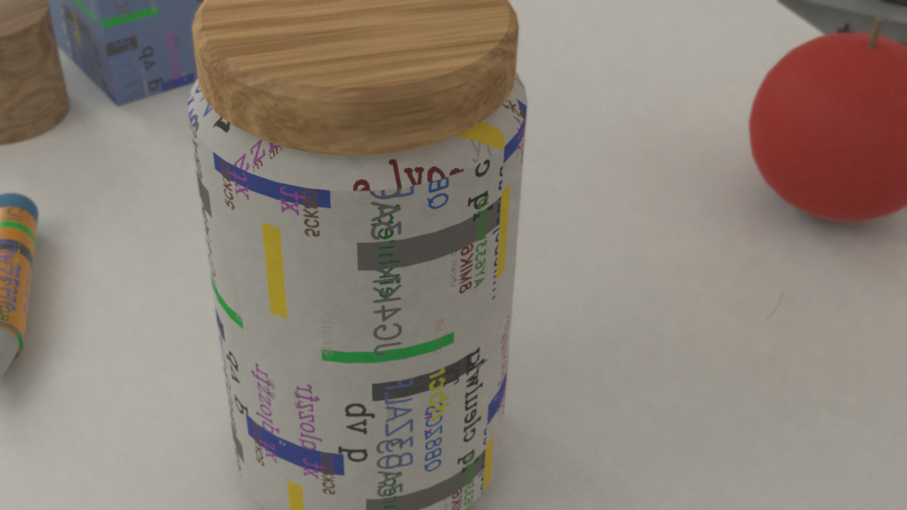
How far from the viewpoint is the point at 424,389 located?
0.849 feet

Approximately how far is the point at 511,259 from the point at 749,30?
1.026 feet

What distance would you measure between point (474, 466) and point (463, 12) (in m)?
0.12

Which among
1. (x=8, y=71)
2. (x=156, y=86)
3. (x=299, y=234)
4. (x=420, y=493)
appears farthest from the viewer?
(x=156, y=86)

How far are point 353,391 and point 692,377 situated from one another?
133mm

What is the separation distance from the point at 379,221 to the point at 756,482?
0.490 feet

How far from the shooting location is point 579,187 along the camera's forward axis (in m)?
0.42

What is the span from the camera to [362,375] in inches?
9.89

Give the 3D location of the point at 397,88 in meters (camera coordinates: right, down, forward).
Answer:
(-0.011, -0.031, 0.213)

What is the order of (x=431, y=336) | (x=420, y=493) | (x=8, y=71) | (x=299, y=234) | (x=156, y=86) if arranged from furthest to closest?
(x=156, y=86) → (x=8, y=71) → (x=420, y=493) → (x=431, y=336) → (x=299, y=234)

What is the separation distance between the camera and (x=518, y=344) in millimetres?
356

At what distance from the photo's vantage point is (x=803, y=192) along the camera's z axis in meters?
0.39

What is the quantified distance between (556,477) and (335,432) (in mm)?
78

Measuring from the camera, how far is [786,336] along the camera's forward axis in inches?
14.25

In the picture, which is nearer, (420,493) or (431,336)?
(431,336)

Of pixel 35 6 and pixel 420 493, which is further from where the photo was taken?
pixel 35 6

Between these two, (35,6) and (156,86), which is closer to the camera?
(35,6)

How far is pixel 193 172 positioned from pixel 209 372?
0.11m

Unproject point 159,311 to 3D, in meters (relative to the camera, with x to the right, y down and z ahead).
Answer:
(-0.094, 0.018, 0.364)

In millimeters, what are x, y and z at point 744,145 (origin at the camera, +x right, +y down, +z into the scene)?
(115, -43, 451)

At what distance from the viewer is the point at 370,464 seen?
0.27 metres

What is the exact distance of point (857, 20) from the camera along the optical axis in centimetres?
183.1

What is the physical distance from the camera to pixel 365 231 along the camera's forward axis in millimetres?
227
